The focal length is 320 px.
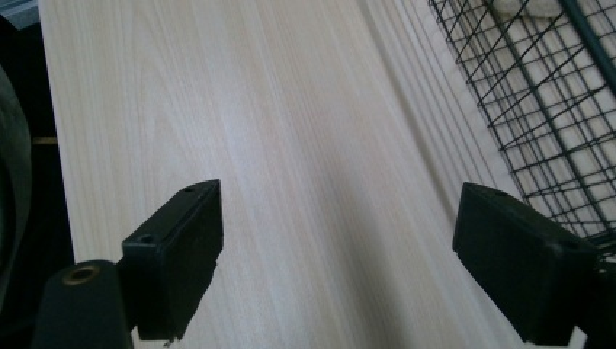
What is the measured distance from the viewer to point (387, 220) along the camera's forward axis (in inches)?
6.49

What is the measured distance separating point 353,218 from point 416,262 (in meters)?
0.04

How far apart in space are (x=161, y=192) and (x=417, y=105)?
6.08 inches

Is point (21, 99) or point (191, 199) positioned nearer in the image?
point (191, 199)

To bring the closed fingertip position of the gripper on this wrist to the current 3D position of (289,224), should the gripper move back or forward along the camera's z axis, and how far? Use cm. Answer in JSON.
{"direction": "forward", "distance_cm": 5.9}

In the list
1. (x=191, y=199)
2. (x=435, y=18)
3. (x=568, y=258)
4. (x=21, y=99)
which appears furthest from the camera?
(x=21, y=99)

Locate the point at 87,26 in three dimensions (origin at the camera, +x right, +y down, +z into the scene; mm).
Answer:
(-151, -101, 215)

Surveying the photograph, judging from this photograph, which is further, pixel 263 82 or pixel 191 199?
pixel 263 82

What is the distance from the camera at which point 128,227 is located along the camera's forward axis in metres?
0.18

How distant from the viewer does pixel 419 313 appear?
0.15m

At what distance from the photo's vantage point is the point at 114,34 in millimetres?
211

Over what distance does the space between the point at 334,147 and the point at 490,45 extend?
10.3 cm

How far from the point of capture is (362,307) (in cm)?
15.8

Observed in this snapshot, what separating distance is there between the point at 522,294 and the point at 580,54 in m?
0.17

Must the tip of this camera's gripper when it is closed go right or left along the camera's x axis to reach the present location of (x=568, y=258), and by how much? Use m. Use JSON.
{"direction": "right", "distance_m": 0.038}

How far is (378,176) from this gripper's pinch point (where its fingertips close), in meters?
0.06

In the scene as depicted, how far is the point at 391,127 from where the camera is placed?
0.570ft

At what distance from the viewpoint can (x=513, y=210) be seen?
0.237 ft

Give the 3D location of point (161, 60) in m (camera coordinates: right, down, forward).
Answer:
(-0.093, -0.073, 0.202)

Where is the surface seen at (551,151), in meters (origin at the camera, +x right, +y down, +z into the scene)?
(0.125, -0.011, 0.160)

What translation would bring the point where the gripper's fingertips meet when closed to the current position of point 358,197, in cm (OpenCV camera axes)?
(1.8, 0.6, 5.7)

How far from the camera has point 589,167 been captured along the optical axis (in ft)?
0.51

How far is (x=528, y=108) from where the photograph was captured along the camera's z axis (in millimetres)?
166

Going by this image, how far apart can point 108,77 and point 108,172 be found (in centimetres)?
6.4

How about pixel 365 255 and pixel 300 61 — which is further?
pixel 300 61

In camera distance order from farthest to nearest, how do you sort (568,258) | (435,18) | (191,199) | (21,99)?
1. (21,99)
2. (435,18)
3. (191,199)
4. (568,258)
